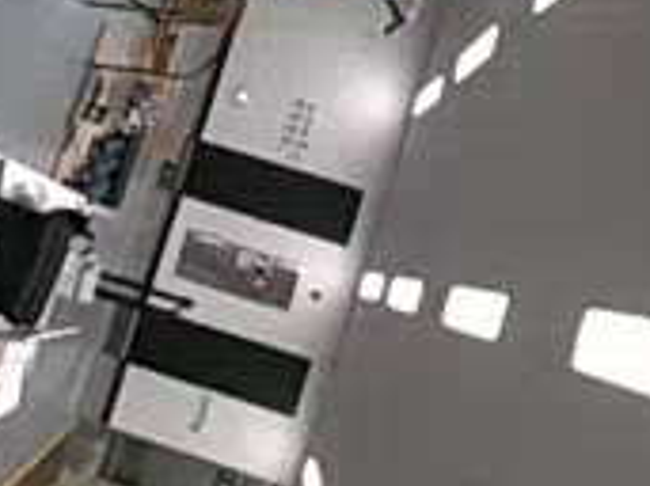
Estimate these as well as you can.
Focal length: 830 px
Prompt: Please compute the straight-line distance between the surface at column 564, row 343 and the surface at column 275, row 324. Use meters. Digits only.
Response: 5.50

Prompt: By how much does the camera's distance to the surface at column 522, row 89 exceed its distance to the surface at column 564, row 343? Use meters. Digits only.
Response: 1.76

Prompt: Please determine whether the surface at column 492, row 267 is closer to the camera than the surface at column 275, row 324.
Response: Yes

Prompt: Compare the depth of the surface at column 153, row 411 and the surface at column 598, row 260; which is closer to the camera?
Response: surface at column 598, row 260

